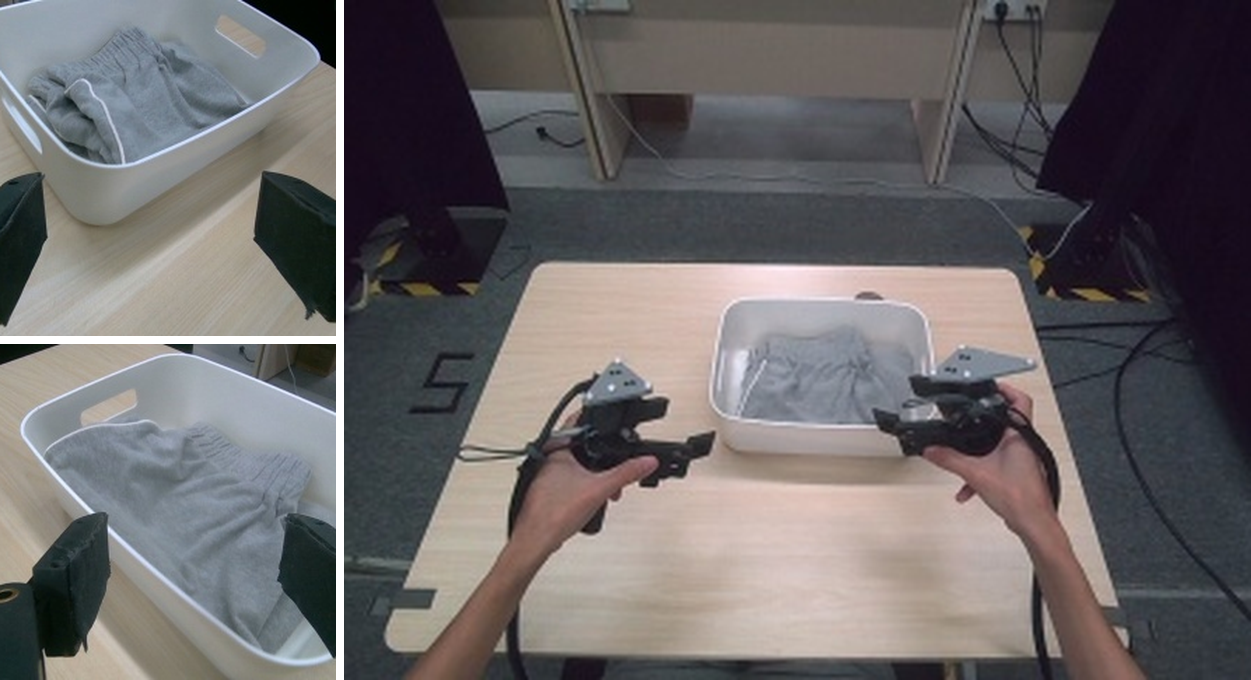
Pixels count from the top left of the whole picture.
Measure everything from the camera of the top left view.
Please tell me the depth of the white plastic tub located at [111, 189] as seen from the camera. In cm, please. Close to 19.2 cm.
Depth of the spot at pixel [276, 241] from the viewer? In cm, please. Around 9.2 cm.
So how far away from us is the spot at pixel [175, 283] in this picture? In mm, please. It's roughly 236 mm from the lens.
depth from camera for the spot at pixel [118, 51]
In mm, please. Somewhere near 331 mm.
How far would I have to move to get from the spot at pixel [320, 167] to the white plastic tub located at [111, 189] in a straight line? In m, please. Around 0.260 m.
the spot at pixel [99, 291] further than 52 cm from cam No
